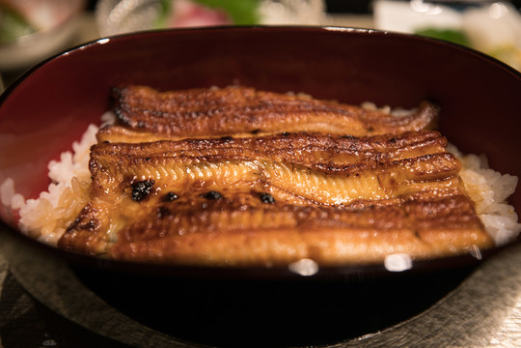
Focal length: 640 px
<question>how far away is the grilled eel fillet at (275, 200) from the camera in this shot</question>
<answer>Depth: 18.7 centimeters.</answer>
